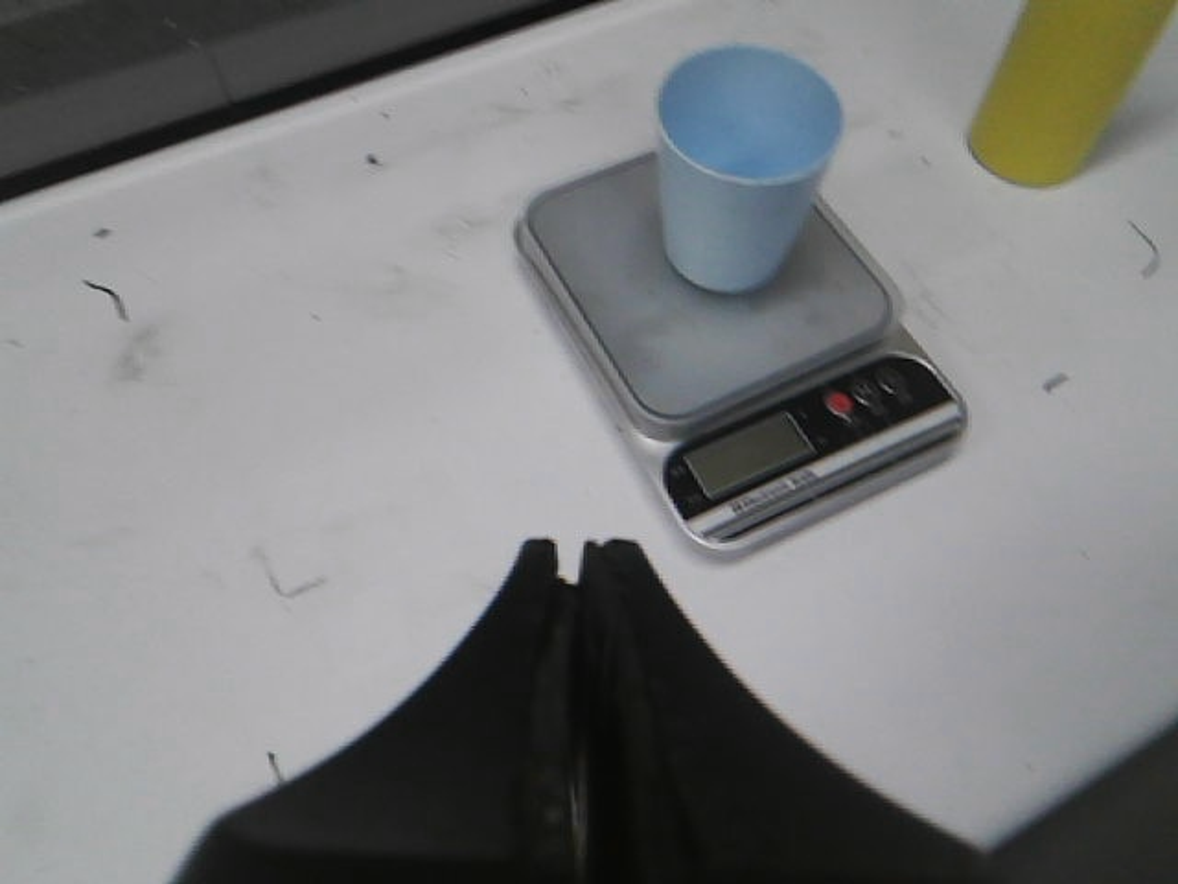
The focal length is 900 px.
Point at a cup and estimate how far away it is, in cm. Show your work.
Location: (750, 120)
Edge pixels: (750, 45), (750, 290)
Size in the image = 290 - 45 = 245 px
Physical size ≈ 10.4 cm
Depth = focal length × physical size / size in the image = 900 × 10.4 / 245 = 38.2 cm
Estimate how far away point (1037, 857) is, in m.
0.335
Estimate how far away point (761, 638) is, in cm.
37.6
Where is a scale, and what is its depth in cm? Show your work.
Location: (770, 406)
Edge pixels: (607, 401), (868, 256)
Size in the image = √((868 - 607)² + (401 - 256)²) = 299 px
Physical size ≈ 14.5 cm
Depth = focal length × physical size / size in the image = 900 × 14.5 / 299 = 43.6 cm
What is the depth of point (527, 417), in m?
0.429
